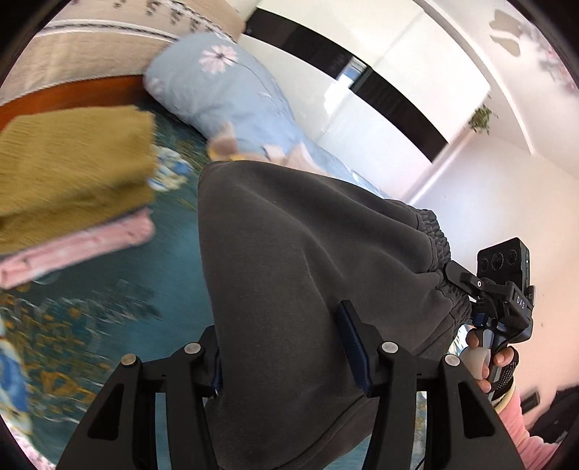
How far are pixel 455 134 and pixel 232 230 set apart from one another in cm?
225.7

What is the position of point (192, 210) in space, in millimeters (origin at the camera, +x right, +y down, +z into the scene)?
(-189, -73, 403)

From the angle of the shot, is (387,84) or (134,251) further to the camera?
(387,84)

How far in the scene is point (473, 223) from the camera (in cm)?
197.2

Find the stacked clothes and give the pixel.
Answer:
(72, 188)

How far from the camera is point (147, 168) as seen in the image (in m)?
0.21

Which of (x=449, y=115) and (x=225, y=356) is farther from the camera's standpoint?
(x=449, y=115)

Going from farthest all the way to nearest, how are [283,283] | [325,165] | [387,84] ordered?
[387,84]
[325,165]
[283,283]

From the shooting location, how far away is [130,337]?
19.1cm

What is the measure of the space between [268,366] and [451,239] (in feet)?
9.62

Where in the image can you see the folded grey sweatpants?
(307, 260)

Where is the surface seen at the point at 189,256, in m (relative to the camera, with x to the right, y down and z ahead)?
(-0.156, 0.013, 0.328)

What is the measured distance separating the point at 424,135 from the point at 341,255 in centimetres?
200.3

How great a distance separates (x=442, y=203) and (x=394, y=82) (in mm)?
1846

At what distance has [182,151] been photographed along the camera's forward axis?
527 mm

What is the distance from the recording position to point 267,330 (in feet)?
0.29

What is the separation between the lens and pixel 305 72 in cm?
125.4

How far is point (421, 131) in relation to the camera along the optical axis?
4.805 ft

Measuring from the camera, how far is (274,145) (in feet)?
2.21
